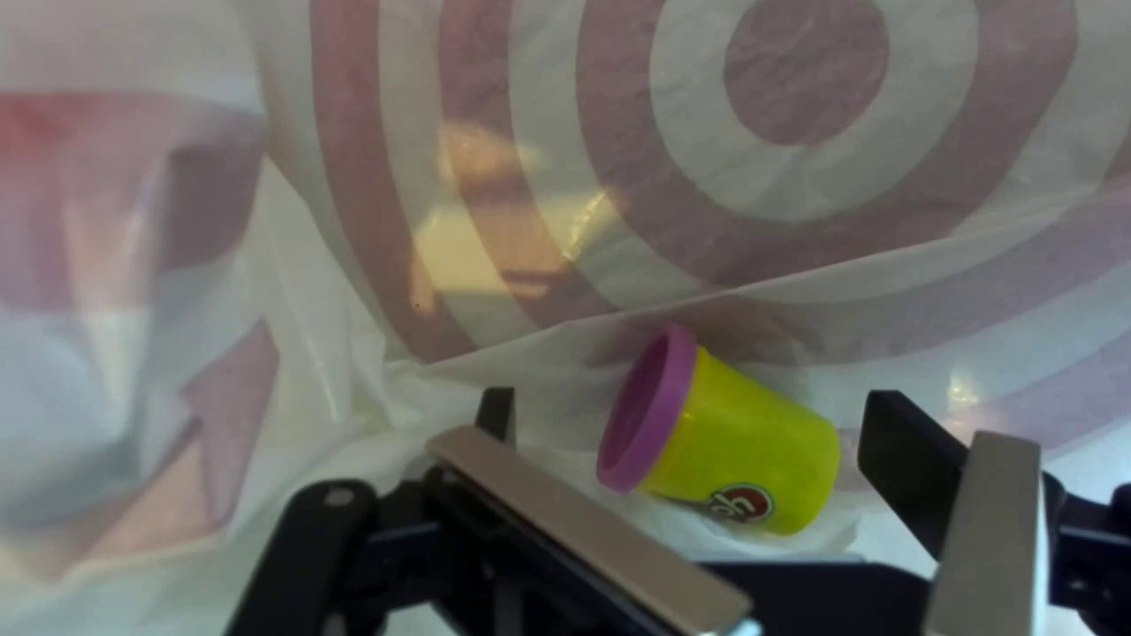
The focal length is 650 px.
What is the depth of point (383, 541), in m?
0.104
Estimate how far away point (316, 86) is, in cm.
21.1
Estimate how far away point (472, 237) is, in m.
0.213
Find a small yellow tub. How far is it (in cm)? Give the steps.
Pixel: (747, 442)
Edges: (619, 395), (827, 499)
Apparent span = √((827 - 619)² + (499 - 395)²) = 233 px
Real span ≈ 6.6 cm
Distance = focal length · real span / apparent span = 650 · 6.6 / 233 = 18.4 cm
